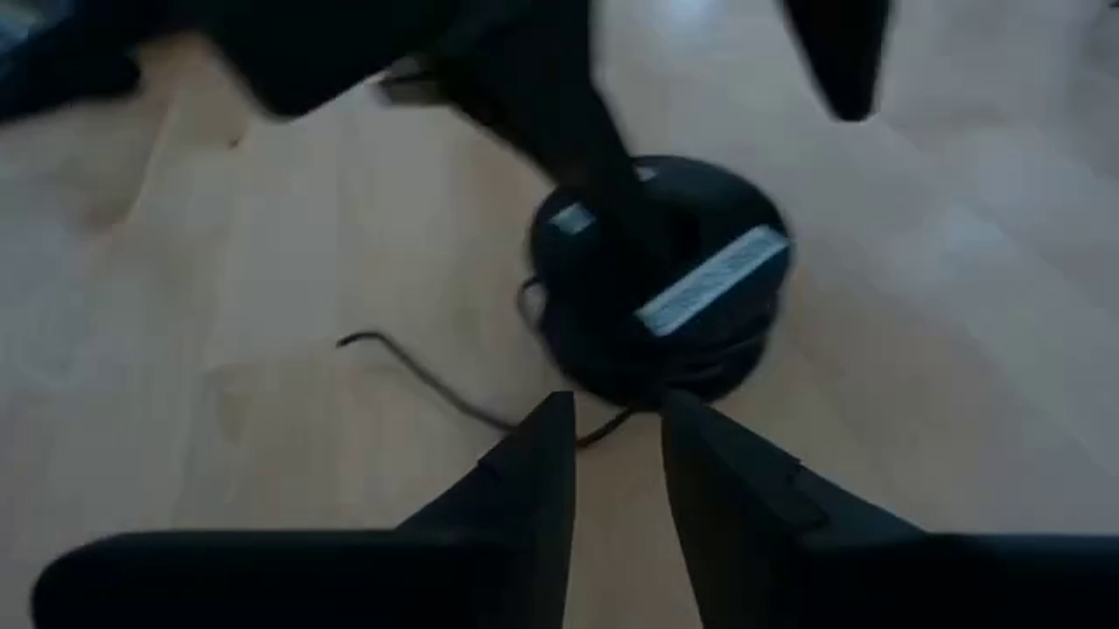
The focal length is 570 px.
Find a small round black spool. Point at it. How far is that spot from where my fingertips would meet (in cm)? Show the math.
Where the fingertips would meet: at (621, 415), depth ≈ 10.9 cm
Small round black spool: at (626, 364), depth ≈ 13.7 cm
Forward = object depth - fingertip depth = 13.7 - 10.9 = 2.8 cm
Right of the fingertips ≈ 0.4 cm
Down from the fingertips ≈ -0.7 cm
Straight-line distance = sqrt(forward^2 + right^2 + down^2) = sqrt(2.8^2 + 0.4^2 + (-0.7)^2) = 2.9 cm
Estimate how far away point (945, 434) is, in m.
0.139
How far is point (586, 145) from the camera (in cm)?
11.4
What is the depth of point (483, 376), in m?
0.163
